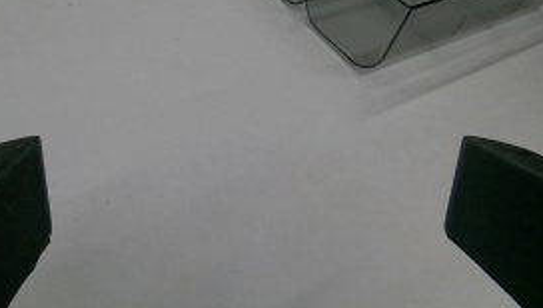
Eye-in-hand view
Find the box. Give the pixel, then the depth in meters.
(x=398, y=21), 0.22 m
